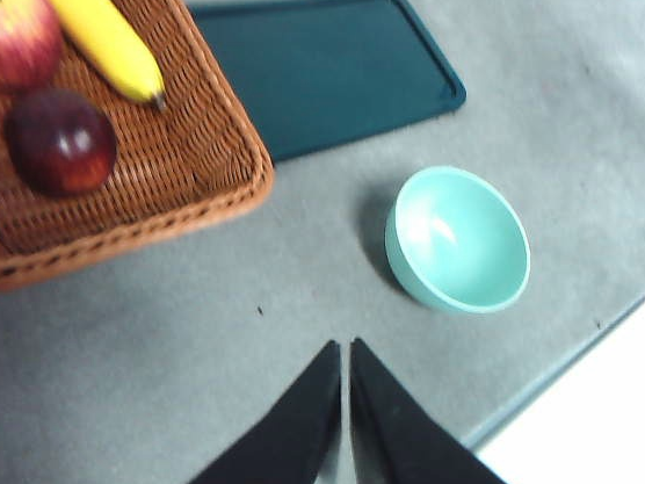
Q: With pixel x increasing to the right, is the plum's x-coordinate minus the image centre's x negative or positive?
A: Negative
Q: If the wrist turned the camera toward the plum, would it be turning right or left?
A: Left
